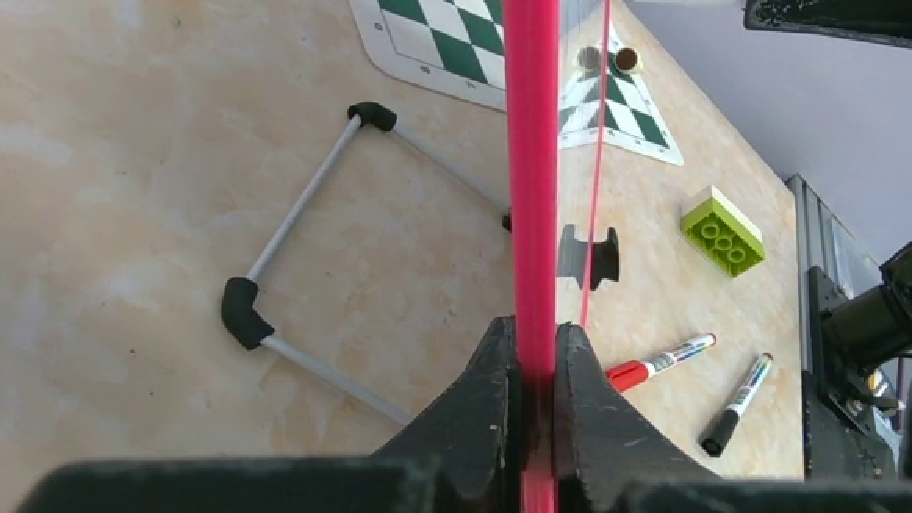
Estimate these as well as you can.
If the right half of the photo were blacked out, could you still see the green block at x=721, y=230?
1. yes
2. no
2.
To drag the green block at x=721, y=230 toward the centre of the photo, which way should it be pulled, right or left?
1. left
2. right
1.
